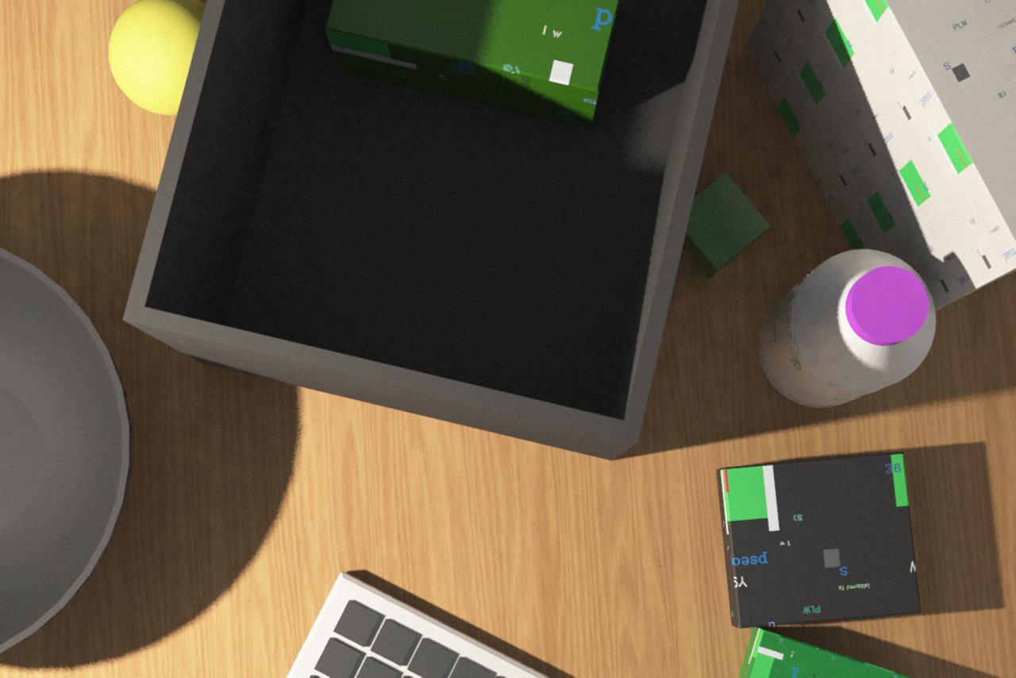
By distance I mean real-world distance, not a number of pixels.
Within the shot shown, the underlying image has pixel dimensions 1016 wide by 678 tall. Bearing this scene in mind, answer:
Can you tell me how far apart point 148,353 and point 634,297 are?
0.763 feet

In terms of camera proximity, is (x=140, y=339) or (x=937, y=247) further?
(x=140, y=339)

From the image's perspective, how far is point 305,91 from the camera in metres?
0.842

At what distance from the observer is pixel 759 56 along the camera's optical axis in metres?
0.831

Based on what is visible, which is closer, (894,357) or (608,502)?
(894,357)

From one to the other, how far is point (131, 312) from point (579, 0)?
0.814 ft

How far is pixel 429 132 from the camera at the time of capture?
0.840 m

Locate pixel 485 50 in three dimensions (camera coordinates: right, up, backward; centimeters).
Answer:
(-1.0, 12.7, -76.8)

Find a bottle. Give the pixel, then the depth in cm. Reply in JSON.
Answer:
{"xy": [848, 329], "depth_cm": 69.6}

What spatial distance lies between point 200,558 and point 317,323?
0.404 ft

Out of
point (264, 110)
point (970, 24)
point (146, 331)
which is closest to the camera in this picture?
point (970, 24)

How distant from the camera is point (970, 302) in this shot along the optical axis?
2.734 ft

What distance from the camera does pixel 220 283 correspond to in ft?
2.610

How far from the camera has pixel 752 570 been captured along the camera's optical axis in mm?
791

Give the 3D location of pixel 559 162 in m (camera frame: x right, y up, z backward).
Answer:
(0.025, 0.085, -0.838)

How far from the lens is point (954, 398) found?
82.8cm

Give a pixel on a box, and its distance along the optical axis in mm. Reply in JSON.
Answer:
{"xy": [817, 540], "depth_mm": 792}

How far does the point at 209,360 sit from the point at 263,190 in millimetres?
96

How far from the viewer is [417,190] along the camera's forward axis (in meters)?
0.837
